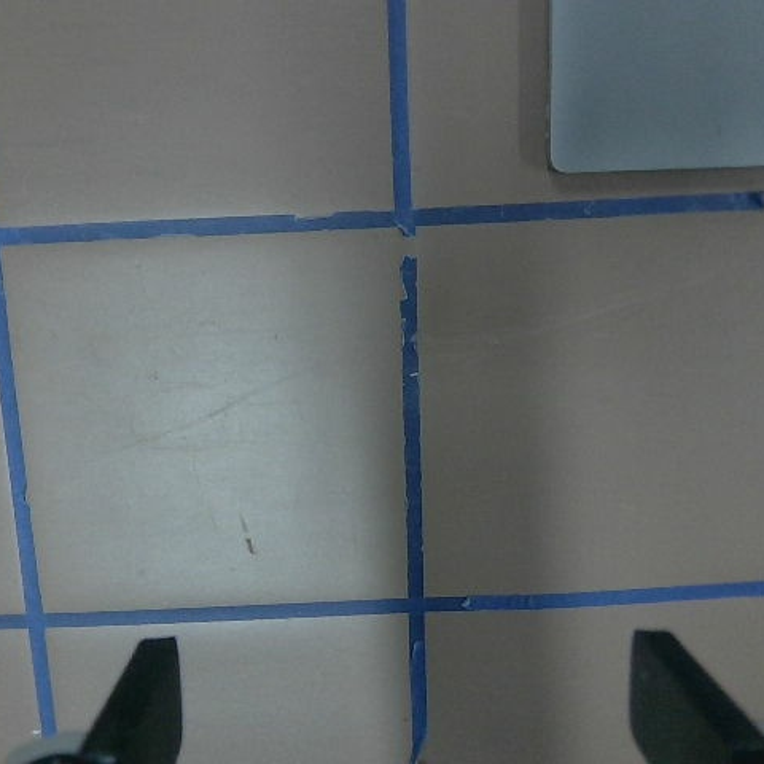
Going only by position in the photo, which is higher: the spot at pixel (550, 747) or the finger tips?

the finger tips

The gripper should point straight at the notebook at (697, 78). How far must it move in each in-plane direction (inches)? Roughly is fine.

7 inches to the right and 8 inches up

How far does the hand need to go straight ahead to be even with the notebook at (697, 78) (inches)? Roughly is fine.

roughly 11 inches

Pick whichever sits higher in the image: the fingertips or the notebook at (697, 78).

the notebook at (697, 78)

